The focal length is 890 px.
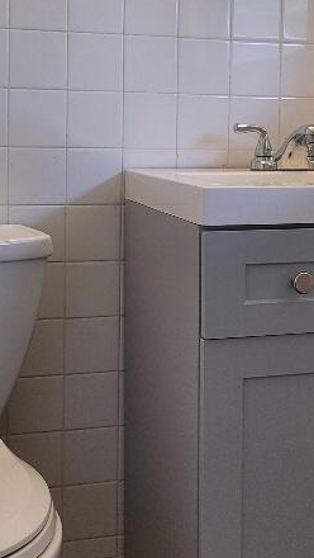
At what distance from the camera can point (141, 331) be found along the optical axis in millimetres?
1747

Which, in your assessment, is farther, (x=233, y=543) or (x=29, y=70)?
(x=29, y=70)

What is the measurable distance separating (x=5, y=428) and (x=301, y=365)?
686 mm

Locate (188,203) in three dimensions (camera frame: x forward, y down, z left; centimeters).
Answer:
(140, -12, -5)

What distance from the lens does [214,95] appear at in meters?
1.87

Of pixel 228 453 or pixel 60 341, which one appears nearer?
pixel 228 453

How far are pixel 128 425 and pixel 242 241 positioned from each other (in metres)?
0.65

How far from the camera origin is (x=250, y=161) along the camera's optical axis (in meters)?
1.92

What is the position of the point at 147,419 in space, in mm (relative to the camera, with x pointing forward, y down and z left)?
(1722, 261, 18)

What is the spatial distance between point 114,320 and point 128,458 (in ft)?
0.93

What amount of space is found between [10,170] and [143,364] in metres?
0.46

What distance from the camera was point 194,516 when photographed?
1.45 meters

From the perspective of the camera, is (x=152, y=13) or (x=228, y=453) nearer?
(x=228, y=453)

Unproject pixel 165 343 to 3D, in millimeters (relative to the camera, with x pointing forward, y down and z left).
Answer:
(1582, 110, -14)

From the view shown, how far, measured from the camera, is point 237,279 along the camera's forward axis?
1371 mm

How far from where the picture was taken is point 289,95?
193 centimetres

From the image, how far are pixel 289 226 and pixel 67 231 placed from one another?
578mm

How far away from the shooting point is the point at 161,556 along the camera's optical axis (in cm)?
166

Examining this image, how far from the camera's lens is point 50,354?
6.04 feet

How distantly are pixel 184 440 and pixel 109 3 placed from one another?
0.87m

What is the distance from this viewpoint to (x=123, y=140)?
1.82 m
